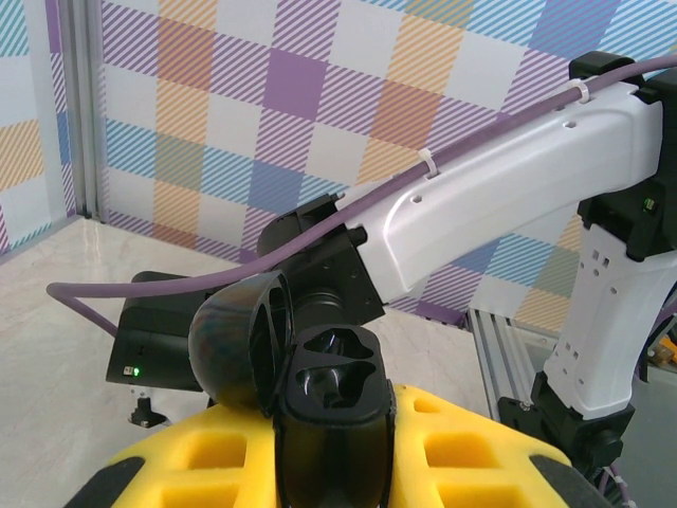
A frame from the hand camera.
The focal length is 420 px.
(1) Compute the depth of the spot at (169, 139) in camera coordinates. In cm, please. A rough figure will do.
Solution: 71 cm, roughly.
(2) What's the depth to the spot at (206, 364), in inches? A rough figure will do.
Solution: I'd say 3 in.
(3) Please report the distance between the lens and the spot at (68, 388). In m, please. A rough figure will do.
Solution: That's 0.44 m.
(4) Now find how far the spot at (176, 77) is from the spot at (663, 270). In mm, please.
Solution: Approximately 676 mm.
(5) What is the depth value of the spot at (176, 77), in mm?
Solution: About 659 mm.
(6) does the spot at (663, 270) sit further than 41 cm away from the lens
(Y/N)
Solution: N
